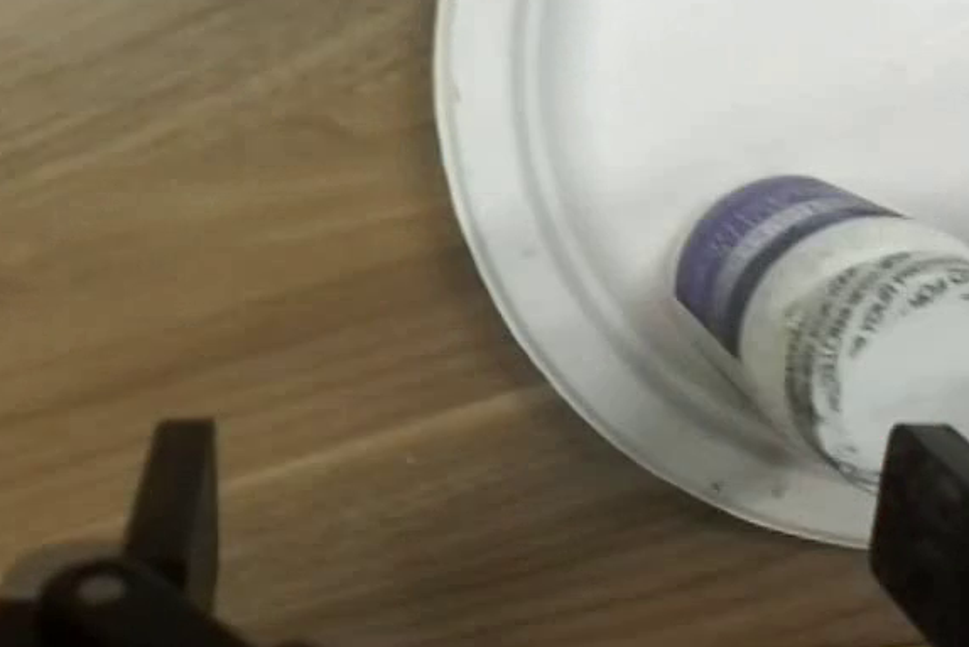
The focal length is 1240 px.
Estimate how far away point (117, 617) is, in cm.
11.0
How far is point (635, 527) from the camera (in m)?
0.297
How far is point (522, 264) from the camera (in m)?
0.276
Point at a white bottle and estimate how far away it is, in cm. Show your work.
Position in the image: (848, 309)
Edge pixels: (795, 440), (939, 231)
Span in pixels = sqrt((939 - 795)^2 + (440 - 231)^2) = 254 px
Physical span ≈ 4.2 cm
Distance from the camera = focal length * physical span / span in pixels = 1240 * 4.2 / 254 = 20.5 cm
